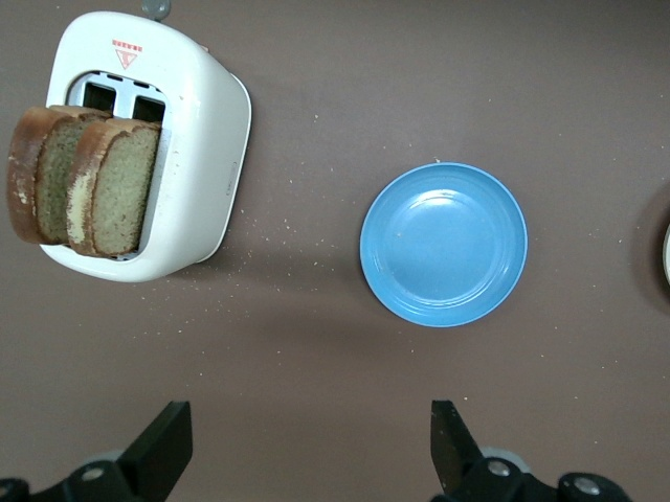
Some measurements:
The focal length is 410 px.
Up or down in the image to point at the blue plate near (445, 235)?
In the wrist camera image, pointing straight at the blue plate requires the gripper to move up.
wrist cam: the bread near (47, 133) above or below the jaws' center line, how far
According to the wrist camera, the bread near (47, 133) sits relative to the claw's center line at 134mm up.
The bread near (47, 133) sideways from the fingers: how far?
The lateral offset of the bread near (47, 133) from the gripper fingertips is 184mm to the left.
